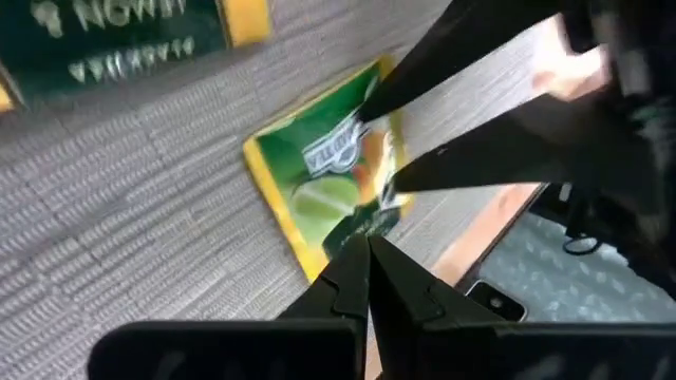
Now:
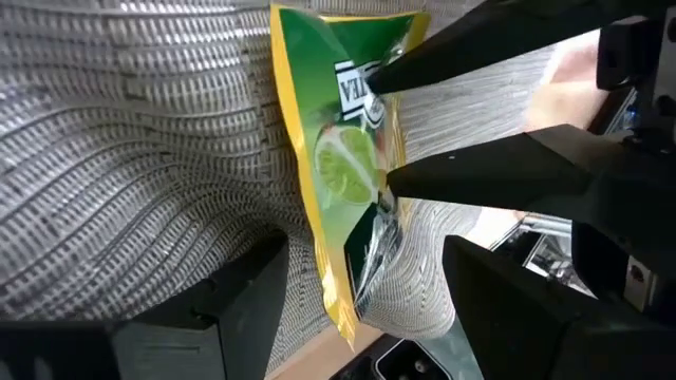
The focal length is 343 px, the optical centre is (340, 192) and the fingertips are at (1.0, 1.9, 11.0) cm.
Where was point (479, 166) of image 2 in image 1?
[469, 151]
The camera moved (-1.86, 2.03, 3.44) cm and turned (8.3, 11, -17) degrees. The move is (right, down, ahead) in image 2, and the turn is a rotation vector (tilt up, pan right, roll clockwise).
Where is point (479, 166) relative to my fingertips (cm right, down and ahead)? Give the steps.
In image 1: (469, 151)
Lens distortion: small
Corrected for the turn = (469, 151) rotated by (-8.3, -11, 17) degrees = (398, 229)
Parallax in x = 398 − 479 = -81 px
Pixels from centre = 398 − 340 = 58 px
Depth = (focal length × move right − pixels from centre × move ahead) / parallax = (343 × (-1.86) − 58 × 3.44) / (-81) = (-637.98 − 199.52) / (-81) = -837.5 / (-81) = 10.3 cm
Right of the camera = (x − centre x) × depth / focal length = (479 − 340) × 10.3 / 343 = 4.2 cm
Down from the camera = (y − centre y) × depth / focal length = (166 − 192) × 10.3 / 343 = -0.8 cm
From the fingertips = (right, down, depth) − fingertips = (4.2, -0.8, 10.3) − (1.0, 1.9, 11.0) = (3.2, -2.7, -0.7) cm
Between the fingers? no
